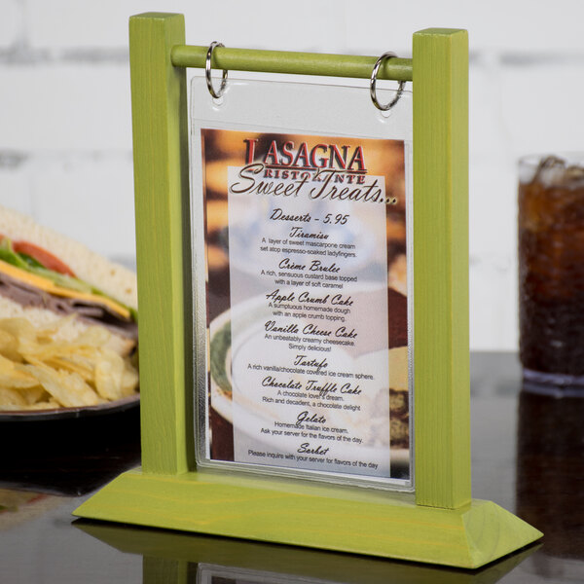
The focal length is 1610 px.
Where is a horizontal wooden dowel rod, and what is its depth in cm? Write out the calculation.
Pixel: (292, 62)
Opposite edges: (171, 54), (411, 70)
Span in the image = sqrt((411 - 171)^2 + (70 - 54)^2) = 241 px
Real span ≈ 11.7 cm
Distance = focal length * real span / span in the image = 1610 * 11.7 / 241 = 78.2 cm
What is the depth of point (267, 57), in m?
0.79
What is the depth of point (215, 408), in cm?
83.7
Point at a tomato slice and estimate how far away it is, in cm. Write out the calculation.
Pixel: (43, 257)
Opposite edges: (13, 241), (74, 274)
Span in the image = sqrt((74 - 13)^2 + (274 - 241)^2) = 69 px
Real span ≈ 5.3 cm
Distance = focal length * real span / span in the image = 1610 * 5.3 / 69 = 123.7 cm
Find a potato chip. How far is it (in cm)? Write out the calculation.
Pixel: (63, 386)
Opposite edges: (19, 365), (97, 403)
Span in the image = sqrt((97 - 19)^2 + (403 - 365)^2) = 87 px
Real span ≈ 5.3 cm
Distance = focal length * real span / span in the image = 1610 * 5.3 / 87 = 98.1 cm
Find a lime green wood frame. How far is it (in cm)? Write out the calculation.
Pixel: (434, 328)
Opposite edges: (259, 52), (348, 550)
Span in the image = sqrt((348 - 259)^2 + (550 - 52)^2) = 506 px
Real span ≈ 25.1 cm
Distance = focal length * real span / span in the image = 1610 * 25.1 / 506 = 79.9 cm
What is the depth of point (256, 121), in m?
0.80
